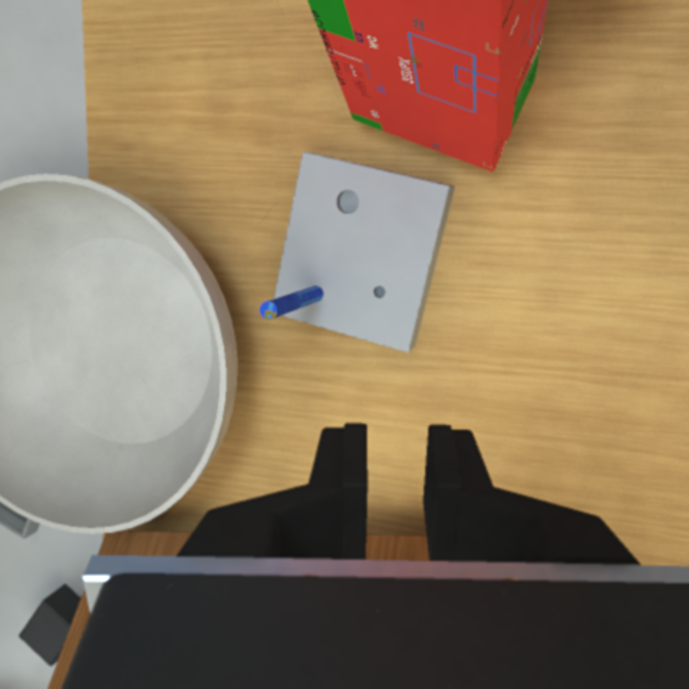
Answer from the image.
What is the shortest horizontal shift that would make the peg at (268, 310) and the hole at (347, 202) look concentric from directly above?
Approx. 4.1 centimetres
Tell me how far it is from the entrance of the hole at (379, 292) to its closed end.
Approx. 0.5 centimetres
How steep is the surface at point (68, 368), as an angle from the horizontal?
Approx. 0 degrees
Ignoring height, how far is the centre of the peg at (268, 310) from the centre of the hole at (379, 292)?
Approx. 2.8 centimetres
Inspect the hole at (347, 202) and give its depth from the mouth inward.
Approx. 0.5 centimetres
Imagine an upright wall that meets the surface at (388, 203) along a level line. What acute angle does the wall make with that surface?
Approx. 90 degrees
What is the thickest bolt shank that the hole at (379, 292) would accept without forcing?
Approx. 0.5 centimetres
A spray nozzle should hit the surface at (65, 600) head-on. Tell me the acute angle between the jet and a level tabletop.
Approx. 0 degrees
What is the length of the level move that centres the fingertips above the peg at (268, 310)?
Approx. 7.1 centimetres
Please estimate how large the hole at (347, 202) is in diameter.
Approx. 1.0 centimetres
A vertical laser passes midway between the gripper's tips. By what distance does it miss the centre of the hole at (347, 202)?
Approx. 8.0 centimetres
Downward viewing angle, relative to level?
Approx. 70 degrees
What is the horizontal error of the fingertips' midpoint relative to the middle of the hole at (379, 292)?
Approx. 4.6 centimetres
